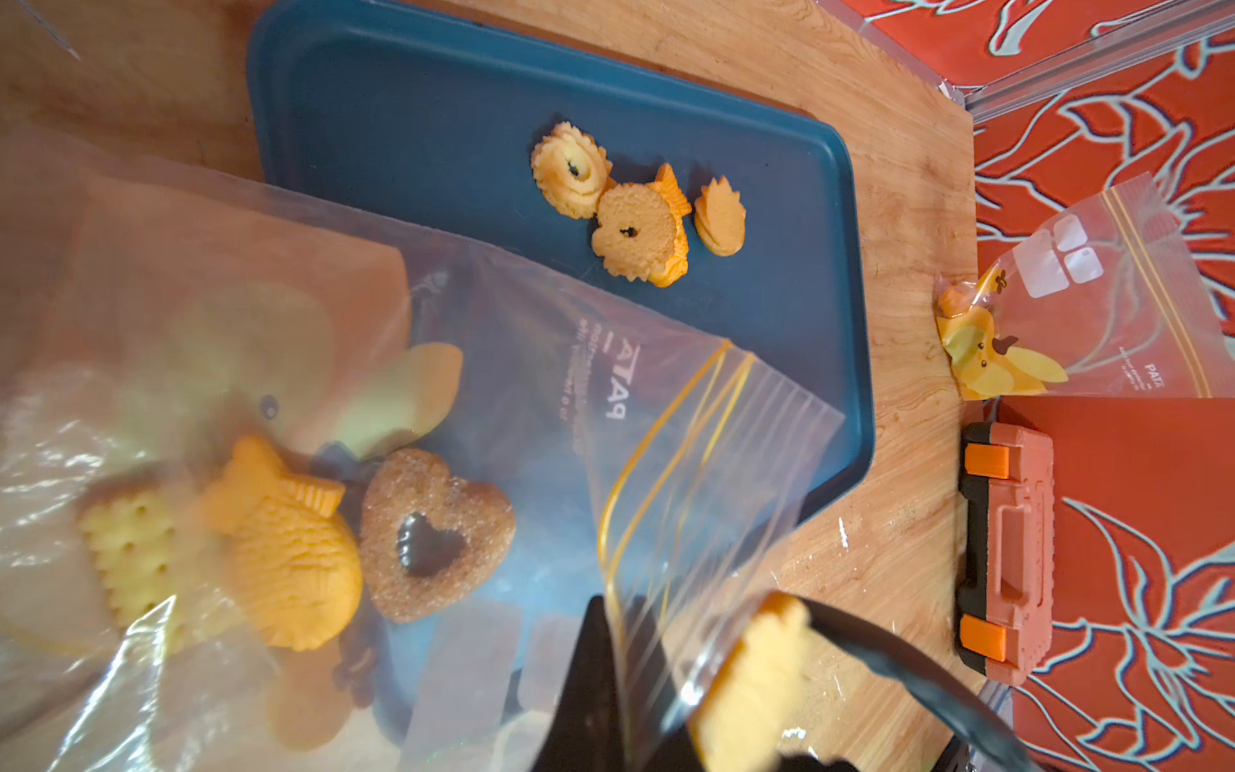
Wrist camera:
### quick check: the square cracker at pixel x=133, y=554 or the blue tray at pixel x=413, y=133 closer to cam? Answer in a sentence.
From the camera's viewpoint, the closer of the square cracker at pixel x=133, y=554 and the blue tray at pixel x=413, y=133 is the square cracker.

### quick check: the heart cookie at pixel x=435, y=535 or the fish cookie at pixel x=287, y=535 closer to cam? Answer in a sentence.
From the camera's viewpoint, the closer of the heart cookie at pixel x=435, y=535 and the fish cookie at pixel x=287, y=535 is the fish cookie.

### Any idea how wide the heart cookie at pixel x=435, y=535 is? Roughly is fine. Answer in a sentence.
Side to side, the width of the heart cookie at pixel x=435, y=535 is about 0.05m.

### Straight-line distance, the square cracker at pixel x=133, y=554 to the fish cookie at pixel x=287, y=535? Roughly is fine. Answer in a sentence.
Measured point to point, the square cracker at pixel x=133, y=554 and the fish cookie at pixel x=287, y=535 are 0.03m apart.

